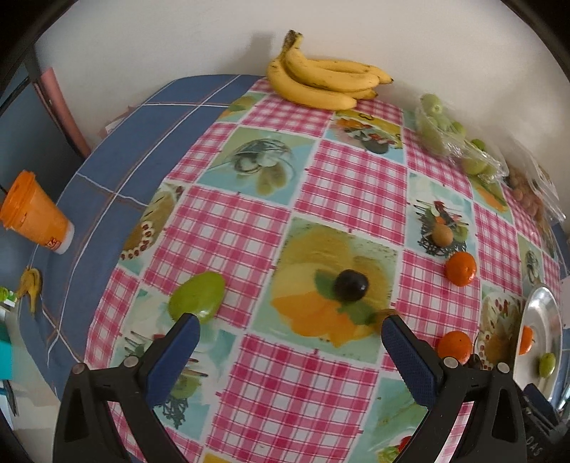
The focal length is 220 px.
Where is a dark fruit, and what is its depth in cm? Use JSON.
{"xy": [351, 285], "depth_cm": 17.0}
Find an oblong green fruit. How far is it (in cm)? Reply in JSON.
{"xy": [198, 296], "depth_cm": 15.5}
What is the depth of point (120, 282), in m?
0.186
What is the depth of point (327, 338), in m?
0.173
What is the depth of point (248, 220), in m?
0.216
